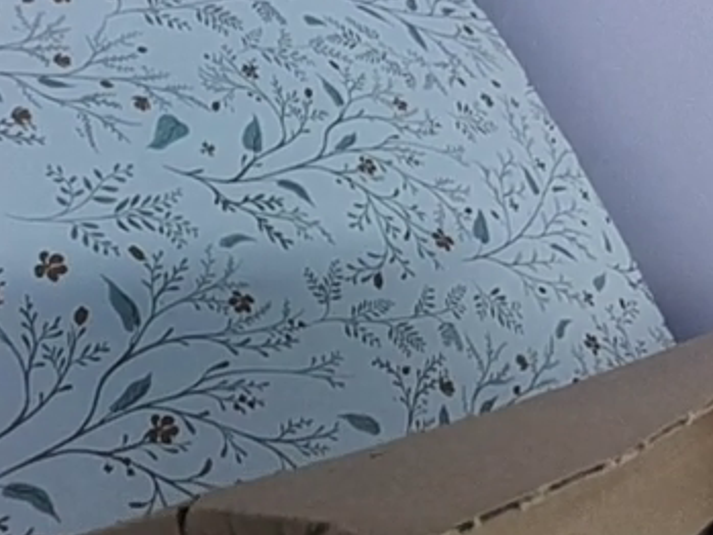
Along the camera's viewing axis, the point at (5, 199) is 31.8cm out.
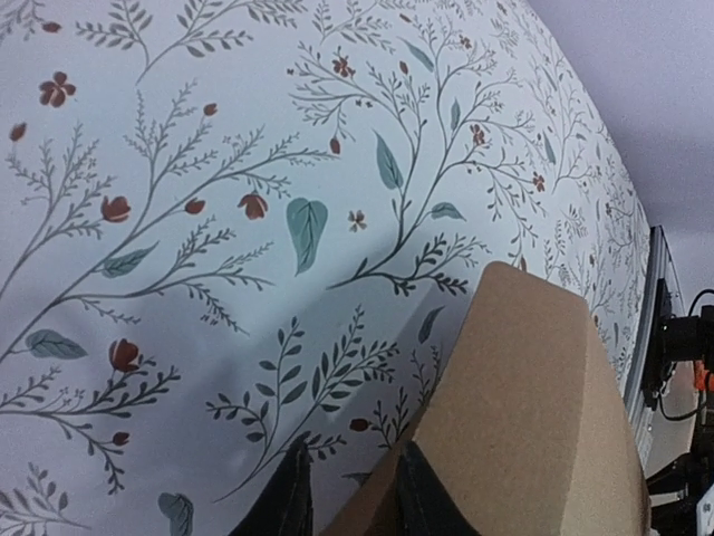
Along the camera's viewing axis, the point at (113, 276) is 11.8cm out.
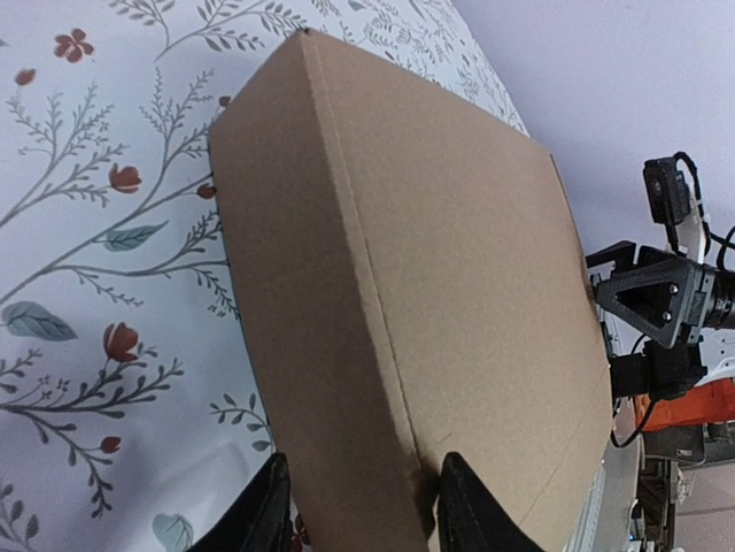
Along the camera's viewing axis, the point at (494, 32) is 48.5cm out.
